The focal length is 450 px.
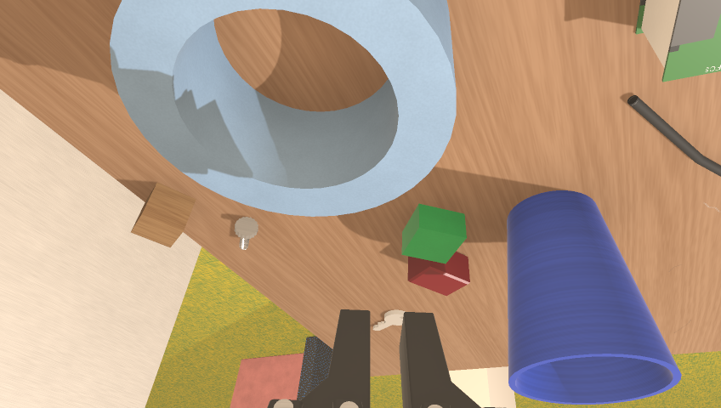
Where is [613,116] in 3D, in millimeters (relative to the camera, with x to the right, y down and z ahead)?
(114, -39, 201)

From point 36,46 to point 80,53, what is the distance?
18 millimetres

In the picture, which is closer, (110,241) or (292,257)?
(292,257)

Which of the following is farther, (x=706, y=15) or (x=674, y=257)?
(x=674, y=257)

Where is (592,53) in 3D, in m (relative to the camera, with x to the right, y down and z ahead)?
(0.092, -0.060, 0.178)

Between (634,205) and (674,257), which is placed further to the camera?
(674,257)

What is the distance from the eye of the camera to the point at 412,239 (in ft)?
0.849

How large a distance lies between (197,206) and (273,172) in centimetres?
11.5

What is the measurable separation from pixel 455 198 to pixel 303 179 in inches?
4.08

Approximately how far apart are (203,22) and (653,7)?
148 millimetres

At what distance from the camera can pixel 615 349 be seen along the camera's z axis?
0.177 m

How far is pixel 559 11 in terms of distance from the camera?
16.6 cm

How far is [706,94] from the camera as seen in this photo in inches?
7.43

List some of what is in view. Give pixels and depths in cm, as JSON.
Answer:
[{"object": "key", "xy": [390, 320], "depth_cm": 37.8}, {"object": "block", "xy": [434, 234], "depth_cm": 25.3}, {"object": "cup", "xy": [577, 309], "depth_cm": 19.2}, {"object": "bolt", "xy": [246, 230], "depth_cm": 27.7}]

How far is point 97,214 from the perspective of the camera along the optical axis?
2.101ft

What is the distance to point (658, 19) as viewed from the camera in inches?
5.95

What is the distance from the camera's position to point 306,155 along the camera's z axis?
7.63 inches

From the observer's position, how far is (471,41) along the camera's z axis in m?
0.178
